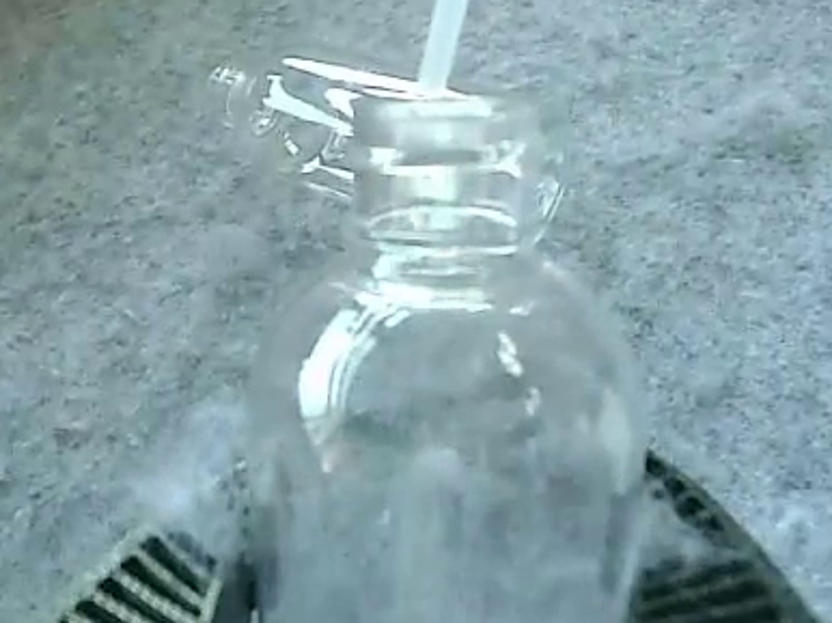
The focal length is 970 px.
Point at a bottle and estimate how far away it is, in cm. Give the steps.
Location: (378, 608)
Edges: (251, 469), (641, 469)
Size in pixels = 641 - 251 = 390 px
Real size ≈ 4.5 cm
Distance from the camera = focal length × real size / size in pixels = 970 × 4.5 / 390 = 11.2 cm
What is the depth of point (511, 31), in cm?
32.3
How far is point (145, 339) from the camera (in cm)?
26.5
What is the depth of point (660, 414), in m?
0.22
